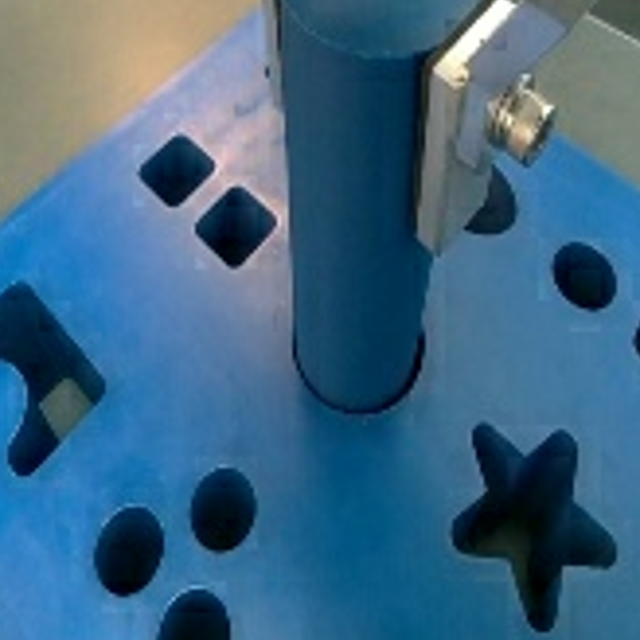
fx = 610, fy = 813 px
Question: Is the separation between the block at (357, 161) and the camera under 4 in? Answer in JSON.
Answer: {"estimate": false}

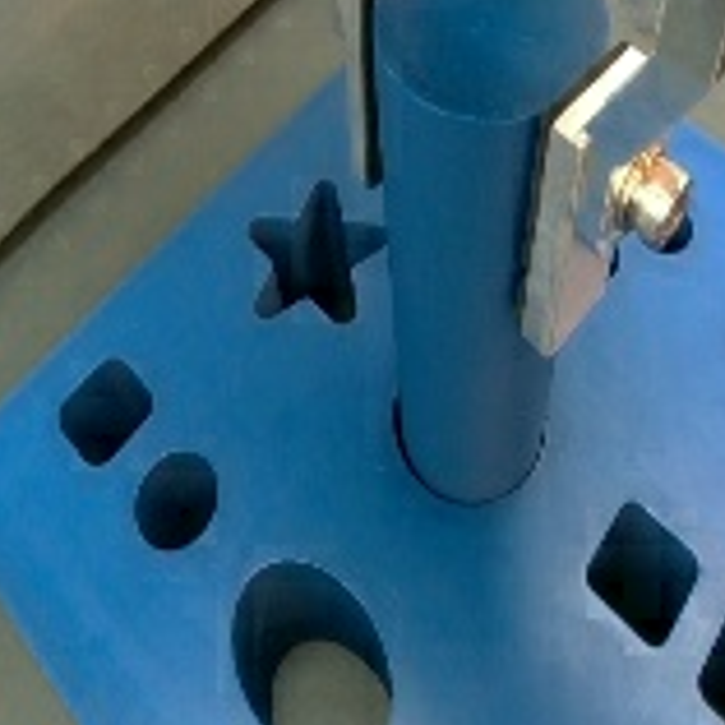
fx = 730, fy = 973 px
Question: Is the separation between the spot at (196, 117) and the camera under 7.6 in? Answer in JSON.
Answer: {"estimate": false}

